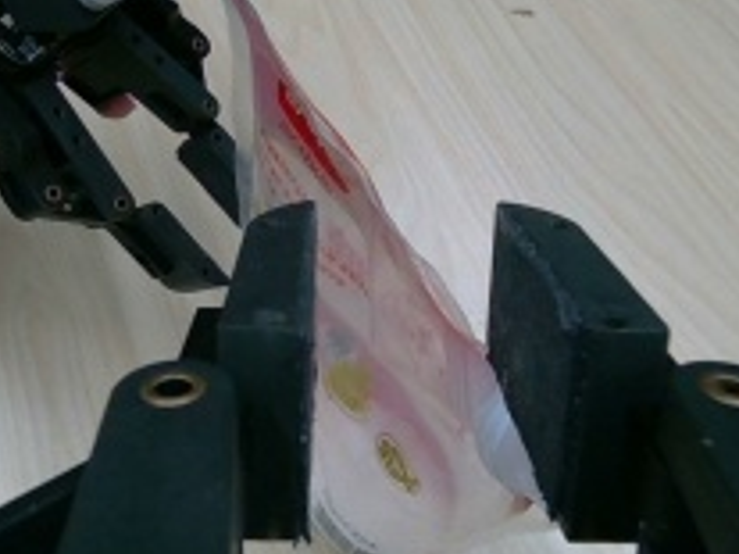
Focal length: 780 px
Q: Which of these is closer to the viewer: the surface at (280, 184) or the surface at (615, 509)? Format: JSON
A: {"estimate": "surface at (615, 509)"}
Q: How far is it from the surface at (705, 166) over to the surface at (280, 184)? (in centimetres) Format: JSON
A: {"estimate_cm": 29.8}
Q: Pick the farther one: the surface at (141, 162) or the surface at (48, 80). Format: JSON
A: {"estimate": "surface at (141, 162)"}
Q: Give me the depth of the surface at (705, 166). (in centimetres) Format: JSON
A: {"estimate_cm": 41.2}
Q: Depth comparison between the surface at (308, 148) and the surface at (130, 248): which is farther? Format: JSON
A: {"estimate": "surface at (130, 248)"}
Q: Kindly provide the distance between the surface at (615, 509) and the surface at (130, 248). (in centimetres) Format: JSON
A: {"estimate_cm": 19.8}
